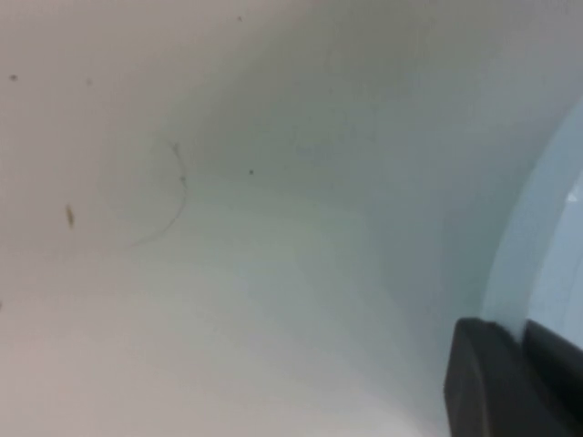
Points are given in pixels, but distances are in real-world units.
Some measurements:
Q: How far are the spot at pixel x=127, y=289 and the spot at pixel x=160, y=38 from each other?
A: 3.2 inches
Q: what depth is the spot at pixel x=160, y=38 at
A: 6.9 inches
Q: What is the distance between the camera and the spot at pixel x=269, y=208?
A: 7.3 inches
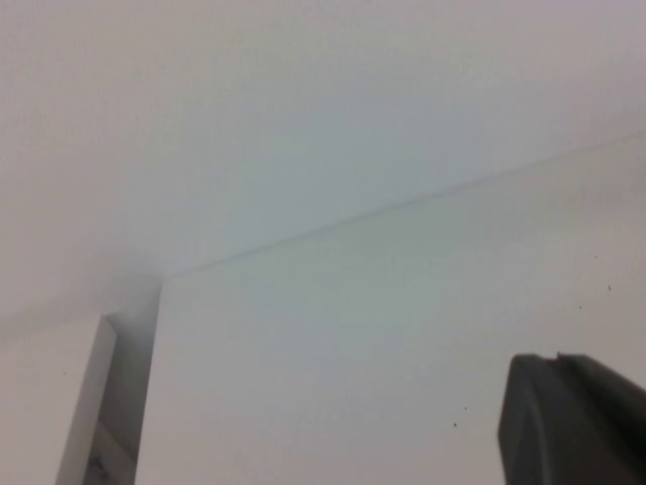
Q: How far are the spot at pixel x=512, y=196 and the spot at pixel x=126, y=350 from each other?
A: 17.9 inches
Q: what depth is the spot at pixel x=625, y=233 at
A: 19.9 inches
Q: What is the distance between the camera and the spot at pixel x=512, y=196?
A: 23.2 inches
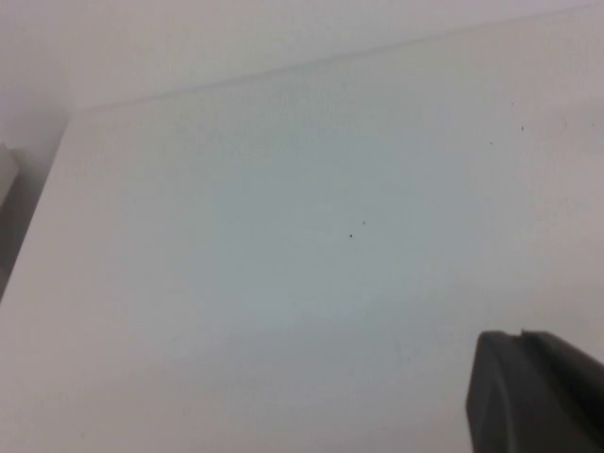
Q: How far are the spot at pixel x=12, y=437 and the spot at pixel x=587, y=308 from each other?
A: 12.2 inches
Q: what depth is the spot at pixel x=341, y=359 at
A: 12.0 inches
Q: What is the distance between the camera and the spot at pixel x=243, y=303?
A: 13.8 inches
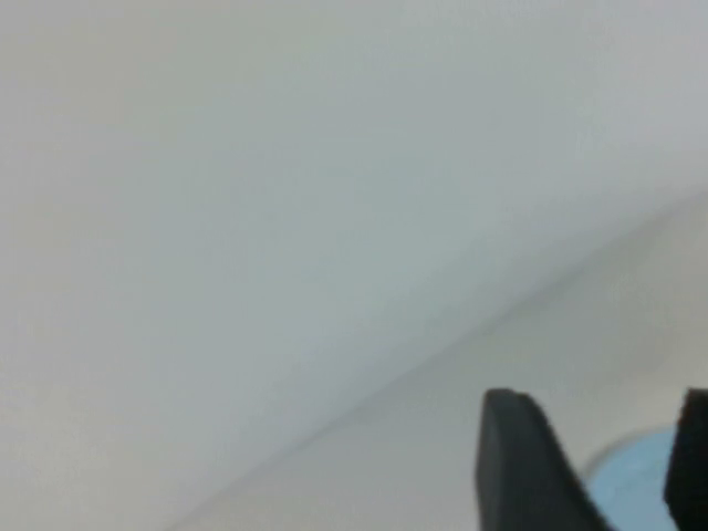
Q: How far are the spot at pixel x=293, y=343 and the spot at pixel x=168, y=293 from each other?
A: 4.9 inches
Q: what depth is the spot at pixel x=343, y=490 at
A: 26.6 inches
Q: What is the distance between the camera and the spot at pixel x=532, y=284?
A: 26.2 inches
